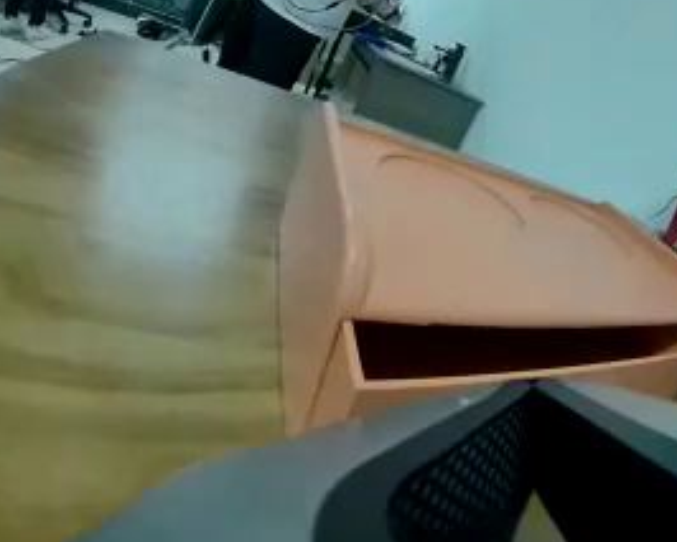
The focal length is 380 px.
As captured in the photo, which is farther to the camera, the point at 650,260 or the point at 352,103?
the point at 352,103

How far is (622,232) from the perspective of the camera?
22.3 centimetres

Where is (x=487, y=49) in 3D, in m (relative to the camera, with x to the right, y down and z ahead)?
(0.551, -0.919, 1.340)

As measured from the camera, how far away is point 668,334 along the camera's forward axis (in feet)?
0.612

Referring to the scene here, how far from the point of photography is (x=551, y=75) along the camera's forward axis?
0.962m

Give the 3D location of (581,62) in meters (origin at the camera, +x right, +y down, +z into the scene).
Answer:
(0.657, -0.608, 0.842)

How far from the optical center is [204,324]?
0.593ft

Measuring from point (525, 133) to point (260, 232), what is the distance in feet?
3.593

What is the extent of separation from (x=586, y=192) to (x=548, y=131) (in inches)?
10.43

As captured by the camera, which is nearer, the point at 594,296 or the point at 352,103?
the point at 594,296

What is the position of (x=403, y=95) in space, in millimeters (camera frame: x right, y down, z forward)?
(196, -620, 1284)

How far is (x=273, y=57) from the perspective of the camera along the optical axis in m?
1.546

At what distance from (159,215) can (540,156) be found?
1.057 meters

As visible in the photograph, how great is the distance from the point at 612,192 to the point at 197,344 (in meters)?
0.907

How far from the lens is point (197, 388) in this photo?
157 mm

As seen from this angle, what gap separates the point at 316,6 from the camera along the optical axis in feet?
4.534

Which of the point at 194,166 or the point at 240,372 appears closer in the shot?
the point at 240,372

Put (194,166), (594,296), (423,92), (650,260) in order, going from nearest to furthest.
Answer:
(594,296), (650,260), (194,166), (423,92)

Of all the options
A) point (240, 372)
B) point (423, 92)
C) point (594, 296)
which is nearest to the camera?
point (594, 296)

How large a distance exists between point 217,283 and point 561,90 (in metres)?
1.129

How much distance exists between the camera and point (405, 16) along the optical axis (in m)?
2.383

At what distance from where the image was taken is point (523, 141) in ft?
3.494

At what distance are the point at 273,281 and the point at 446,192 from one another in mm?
100
